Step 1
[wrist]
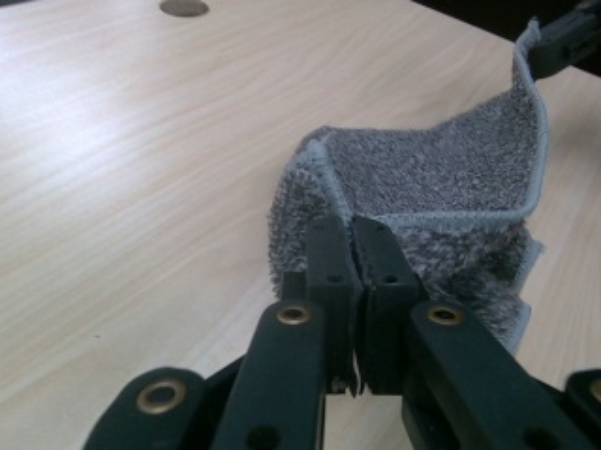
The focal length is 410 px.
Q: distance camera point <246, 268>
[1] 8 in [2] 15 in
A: [1]
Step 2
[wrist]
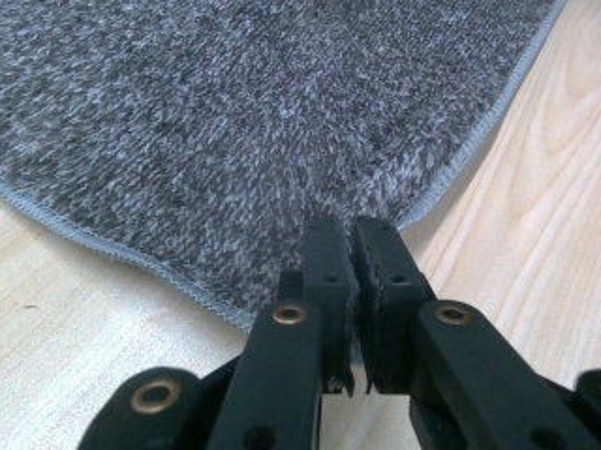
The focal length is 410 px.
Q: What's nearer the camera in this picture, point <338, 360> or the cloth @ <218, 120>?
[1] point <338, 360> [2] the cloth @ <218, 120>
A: [1]
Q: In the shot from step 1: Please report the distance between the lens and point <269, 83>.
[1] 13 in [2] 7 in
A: [1]
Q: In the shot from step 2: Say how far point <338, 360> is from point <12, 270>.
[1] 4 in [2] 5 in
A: [1]
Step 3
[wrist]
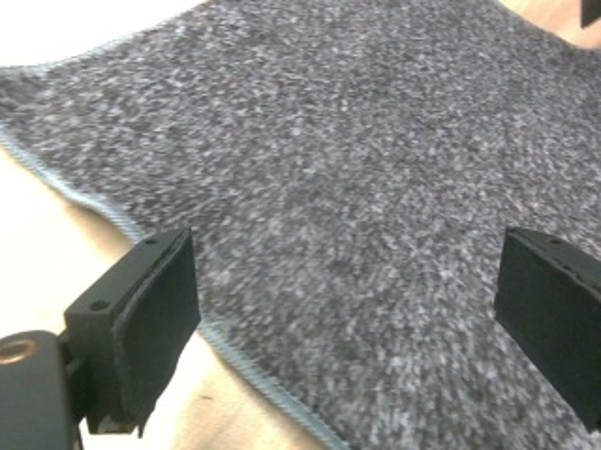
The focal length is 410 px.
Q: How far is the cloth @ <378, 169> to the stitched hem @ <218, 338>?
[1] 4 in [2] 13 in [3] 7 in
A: [1]
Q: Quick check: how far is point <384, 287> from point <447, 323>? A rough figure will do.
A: 1 in
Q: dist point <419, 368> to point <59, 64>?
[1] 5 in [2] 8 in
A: [2]
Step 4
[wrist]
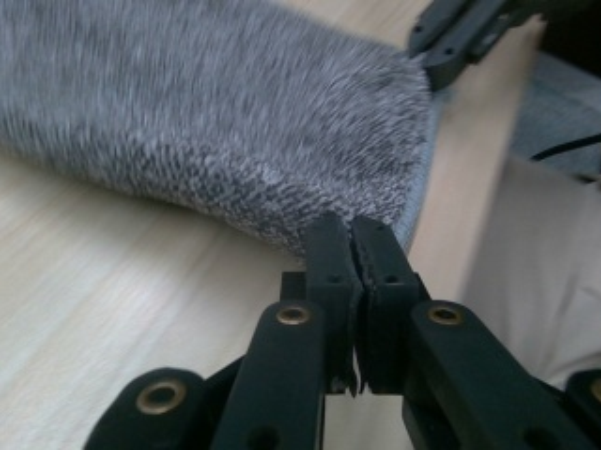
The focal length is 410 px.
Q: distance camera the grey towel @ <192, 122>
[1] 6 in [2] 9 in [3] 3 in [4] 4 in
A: [1]
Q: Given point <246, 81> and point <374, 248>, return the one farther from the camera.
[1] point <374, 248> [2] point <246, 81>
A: [2]
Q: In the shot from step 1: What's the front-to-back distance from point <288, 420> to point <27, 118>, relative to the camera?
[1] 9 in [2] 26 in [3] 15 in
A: [1]
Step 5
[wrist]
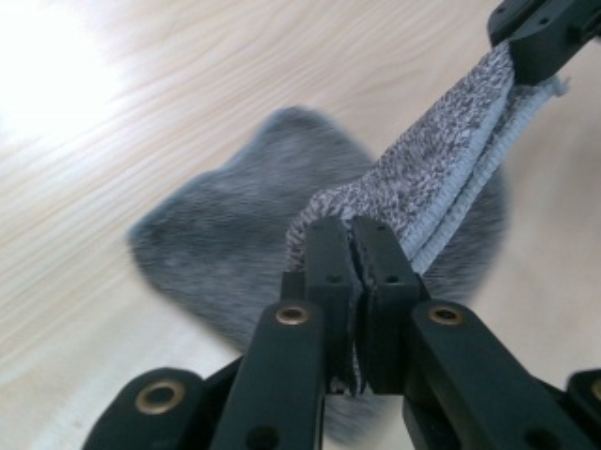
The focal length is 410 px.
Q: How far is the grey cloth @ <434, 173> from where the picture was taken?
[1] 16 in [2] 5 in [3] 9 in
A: [2]
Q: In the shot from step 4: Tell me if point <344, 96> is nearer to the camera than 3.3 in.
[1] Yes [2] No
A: [2]
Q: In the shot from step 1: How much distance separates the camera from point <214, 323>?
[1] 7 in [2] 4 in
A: [1]
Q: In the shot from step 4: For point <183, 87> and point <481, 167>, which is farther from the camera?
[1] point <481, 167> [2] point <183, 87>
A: [1]
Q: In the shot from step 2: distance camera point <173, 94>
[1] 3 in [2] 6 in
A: [2]
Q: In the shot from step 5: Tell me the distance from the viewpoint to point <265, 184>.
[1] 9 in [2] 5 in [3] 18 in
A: [1]
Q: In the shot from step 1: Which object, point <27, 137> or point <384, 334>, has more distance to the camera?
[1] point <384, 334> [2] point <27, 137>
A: [2]
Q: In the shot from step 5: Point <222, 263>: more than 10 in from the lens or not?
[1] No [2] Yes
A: [1]
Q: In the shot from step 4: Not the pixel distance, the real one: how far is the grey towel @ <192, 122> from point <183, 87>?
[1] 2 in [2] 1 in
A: [2]
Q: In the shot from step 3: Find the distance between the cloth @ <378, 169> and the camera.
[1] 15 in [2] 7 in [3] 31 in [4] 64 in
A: [2]
